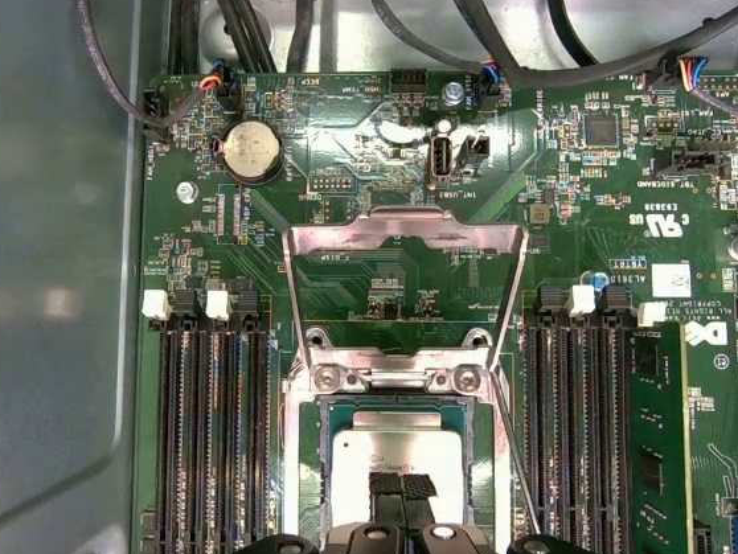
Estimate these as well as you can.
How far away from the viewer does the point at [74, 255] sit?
Approx. 14.8 cm.
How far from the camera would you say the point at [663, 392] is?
Approx. 15.3 cm.
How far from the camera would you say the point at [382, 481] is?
Approx. 14.8 cm.
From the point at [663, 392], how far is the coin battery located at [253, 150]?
Approx. 15.0 cm.
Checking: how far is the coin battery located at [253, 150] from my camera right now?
Approx. 17.9 cm.
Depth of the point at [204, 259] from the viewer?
Approx. 18.3 cm.
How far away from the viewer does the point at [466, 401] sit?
Approx. 17.4 cm.
